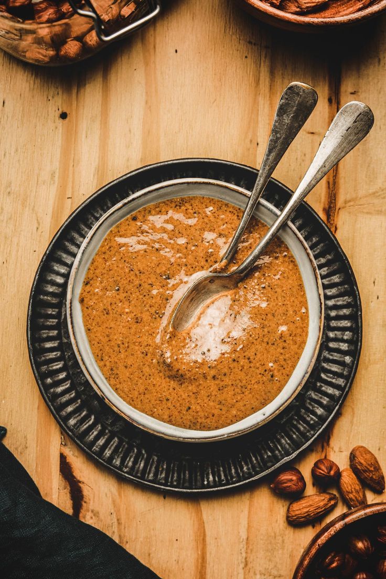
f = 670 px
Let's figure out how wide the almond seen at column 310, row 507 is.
1 cm wide.
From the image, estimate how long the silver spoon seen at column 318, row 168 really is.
It measures roughly 13 cm.
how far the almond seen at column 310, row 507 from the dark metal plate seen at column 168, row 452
approx 7 cm
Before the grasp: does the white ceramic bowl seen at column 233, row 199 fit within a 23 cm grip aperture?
Yes.
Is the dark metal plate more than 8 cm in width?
Yes.
